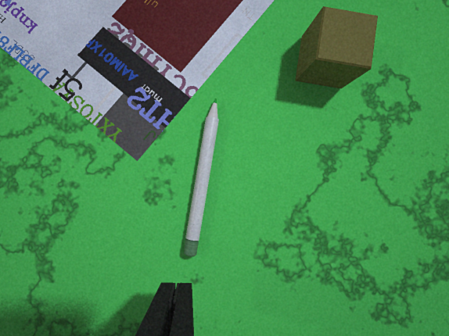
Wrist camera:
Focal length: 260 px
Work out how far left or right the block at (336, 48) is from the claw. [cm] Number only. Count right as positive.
8.2
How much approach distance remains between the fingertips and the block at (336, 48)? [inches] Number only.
0.8
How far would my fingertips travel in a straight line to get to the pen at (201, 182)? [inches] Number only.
2.6
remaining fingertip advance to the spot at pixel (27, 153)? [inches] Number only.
1.7
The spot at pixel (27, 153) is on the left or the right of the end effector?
left
